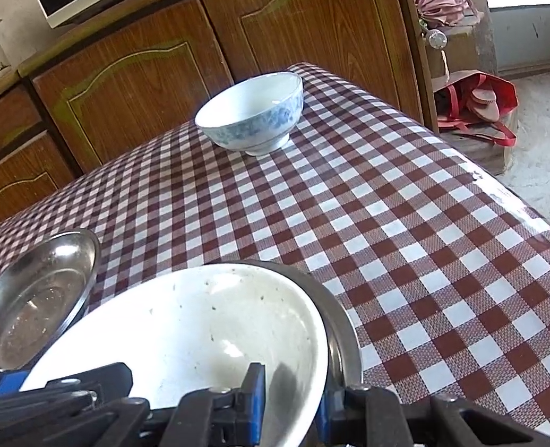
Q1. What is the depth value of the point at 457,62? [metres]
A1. 1.148

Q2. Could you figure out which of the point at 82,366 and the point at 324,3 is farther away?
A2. point at 324,3

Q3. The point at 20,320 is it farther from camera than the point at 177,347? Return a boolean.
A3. True

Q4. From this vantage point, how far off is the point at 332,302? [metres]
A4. 0.174

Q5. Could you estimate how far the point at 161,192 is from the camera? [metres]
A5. 0.464

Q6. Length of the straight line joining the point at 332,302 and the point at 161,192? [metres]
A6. 0.341

